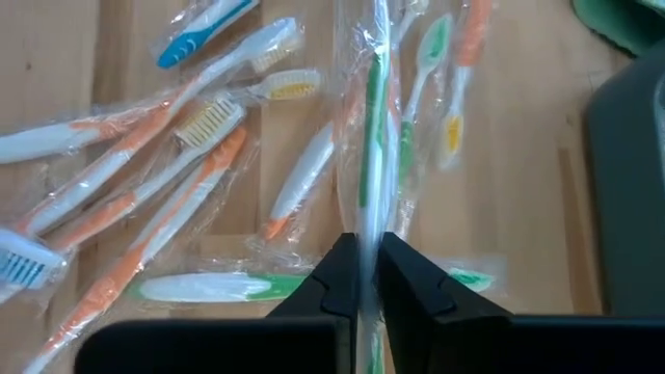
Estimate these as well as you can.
Check whether the green cloth at pixel [627, 21] sits less than 10 cm away from the jaw tips. Answer in JSON.
Answer:
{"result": false}
How much space is there between your fingertips and the green-and-white toothbrush at pixel [434, 43], in cm? Answer in JSON.
Answer:
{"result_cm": 14.1}
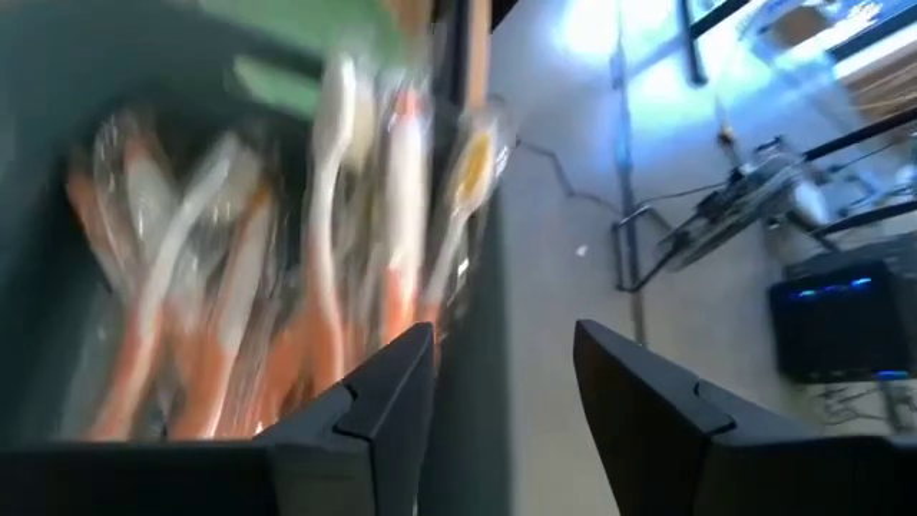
Check whether the dark grey oval plastic bin at pixel [93, 52] sits less than 5 cm away from the jaw tips. Answer in JSON.
Answer:
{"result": false}
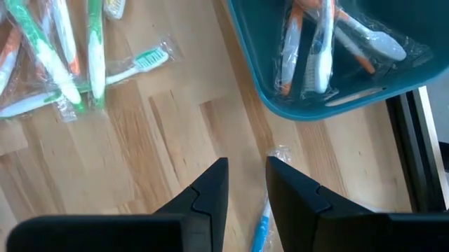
Check whether the green-and-white toothbrush at pixel [45, 52] sits less than 9 cm away from the jaw tips. Answer in JSON.
Answer:
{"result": false}
